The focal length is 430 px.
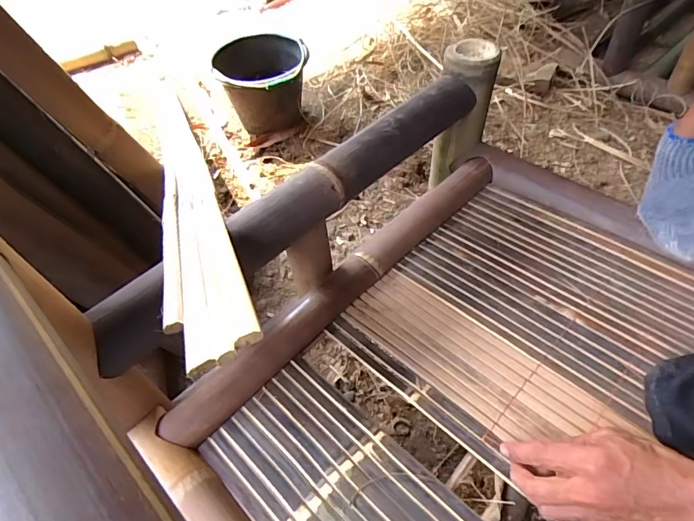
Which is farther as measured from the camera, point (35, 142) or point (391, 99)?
point (391, 99)

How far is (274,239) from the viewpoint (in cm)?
47.0

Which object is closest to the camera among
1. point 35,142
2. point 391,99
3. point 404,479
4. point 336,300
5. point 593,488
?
point 593,488

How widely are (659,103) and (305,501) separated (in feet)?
4.556

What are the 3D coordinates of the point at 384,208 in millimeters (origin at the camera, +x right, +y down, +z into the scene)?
(94, -132, 1100)

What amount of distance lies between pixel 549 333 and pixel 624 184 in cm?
79.7

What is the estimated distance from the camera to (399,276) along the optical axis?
58.4 centimetres

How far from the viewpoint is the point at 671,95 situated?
120.0 cm

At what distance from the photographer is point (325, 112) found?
1322mm

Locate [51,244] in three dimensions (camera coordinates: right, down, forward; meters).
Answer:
(-0.395, -0.021, 0.581)

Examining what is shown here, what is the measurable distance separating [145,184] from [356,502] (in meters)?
0.585

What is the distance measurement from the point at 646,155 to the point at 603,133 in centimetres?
12.3

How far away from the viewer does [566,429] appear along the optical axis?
1.433 ft

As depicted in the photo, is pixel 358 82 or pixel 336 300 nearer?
pixel 336 300

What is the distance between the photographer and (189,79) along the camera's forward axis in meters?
1.491

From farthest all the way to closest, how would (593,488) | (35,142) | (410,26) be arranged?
(410,26) > (35,142) > (593,488)

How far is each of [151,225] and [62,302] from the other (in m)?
0.449

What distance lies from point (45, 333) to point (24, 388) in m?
0.046

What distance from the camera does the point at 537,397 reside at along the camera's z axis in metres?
0.462

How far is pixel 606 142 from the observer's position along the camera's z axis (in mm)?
1191

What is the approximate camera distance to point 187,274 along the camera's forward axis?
37.4 centimetres

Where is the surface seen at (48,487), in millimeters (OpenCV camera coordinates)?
(-116, 88, 169)
